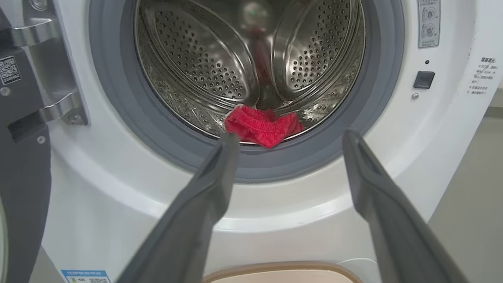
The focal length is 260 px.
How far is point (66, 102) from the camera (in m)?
0.271
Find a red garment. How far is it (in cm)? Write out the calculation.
Position in the image: (264, 128)
Opposite edges: (225, 122), (297, 132)
Size in pixels = √((297 - 225)² + (132 - 122)²) = 73 px
True size ≈ 11.4 cm
Distance from the camera = focal length · true size / size in pixels = 260 · 11.4 / 73 = 40.6 cm
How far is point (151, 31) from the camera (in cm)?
60.0
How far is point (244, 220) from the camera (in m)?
0.405
